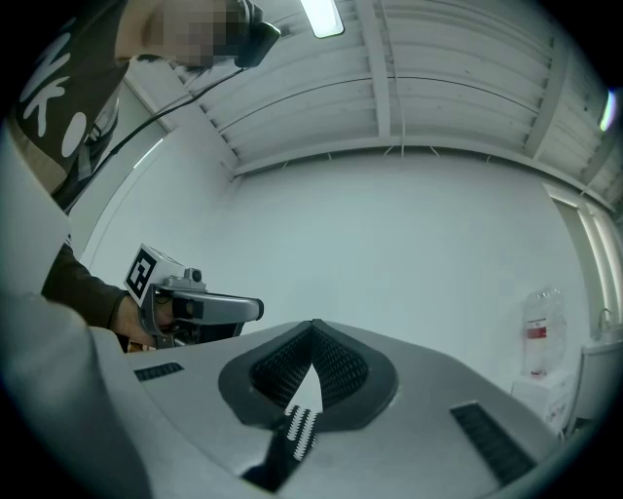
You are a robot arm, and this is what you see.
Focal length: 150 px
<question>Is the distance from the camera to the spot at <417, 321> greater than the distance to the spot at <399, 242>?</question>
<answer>No.</answer>
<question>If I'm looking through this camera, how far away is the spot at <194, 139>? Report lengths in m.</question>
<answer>1.166 metres.</answer>
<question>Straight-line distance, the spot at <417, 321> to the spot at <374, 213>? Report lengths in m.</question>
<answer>0.752 metres.</answer>
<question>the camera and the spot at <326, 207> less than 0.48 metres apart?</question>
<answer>No.</answer>
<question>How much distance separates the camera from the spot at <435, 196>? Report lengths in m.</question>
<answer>0.907 metres.</answer>
